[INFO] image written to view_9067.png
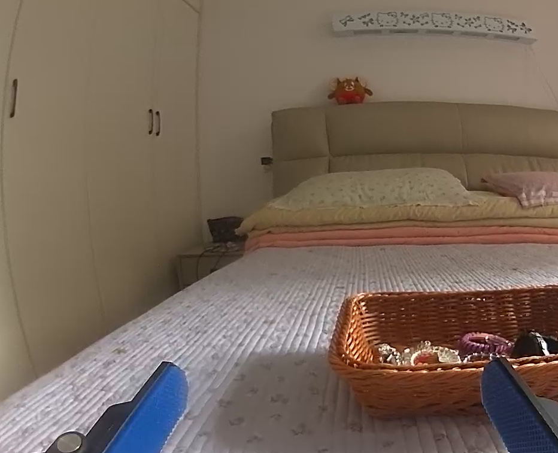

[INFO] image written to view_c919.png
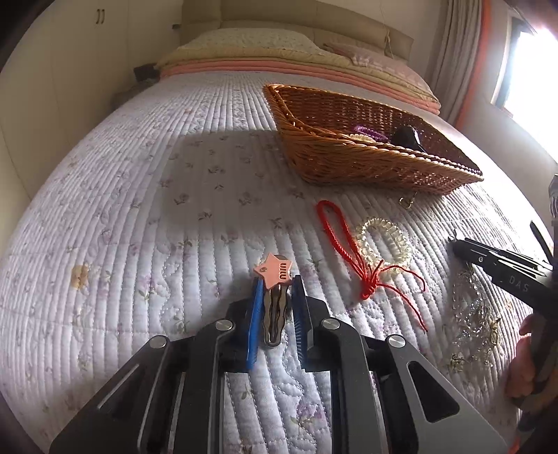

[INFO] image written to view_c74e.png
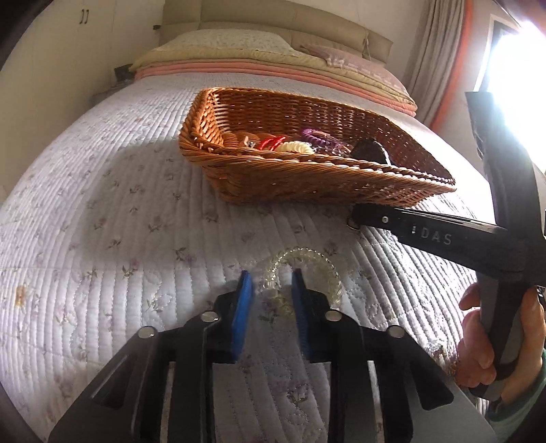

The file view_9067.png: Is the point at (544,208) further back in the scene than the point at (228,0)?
No.
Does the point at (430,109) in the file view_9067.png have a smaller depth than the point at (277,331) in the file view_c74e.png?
No.
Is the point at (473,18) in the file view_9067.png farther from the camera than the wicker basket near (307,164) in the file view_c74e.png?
Yes.
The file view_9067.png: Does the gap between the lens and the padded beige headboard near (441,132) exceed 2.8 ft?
Yes.
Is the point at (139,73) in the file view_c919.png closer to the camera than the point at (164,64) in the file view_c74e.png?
No.
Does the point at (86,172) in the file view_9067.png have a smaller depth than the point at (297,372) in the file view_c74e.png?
No.
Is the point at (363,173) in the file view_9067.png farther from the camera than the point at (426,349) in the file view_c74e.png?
Yes.
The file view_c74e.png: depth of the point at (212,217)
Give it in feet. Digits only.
0.5
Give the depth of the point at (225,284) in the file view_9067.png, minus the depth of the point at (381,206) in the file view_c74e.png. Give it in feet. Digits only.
2.0
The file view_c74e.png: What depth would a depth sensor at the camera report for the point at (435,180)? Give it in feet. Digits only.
0.5
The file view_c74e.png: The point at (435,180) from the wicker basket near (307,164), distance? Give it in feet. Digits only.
0.5
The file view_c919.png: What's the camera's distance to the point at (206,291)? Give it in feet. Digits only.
0.4
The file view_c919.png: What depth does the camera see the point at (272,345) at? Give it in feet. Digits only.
0.3
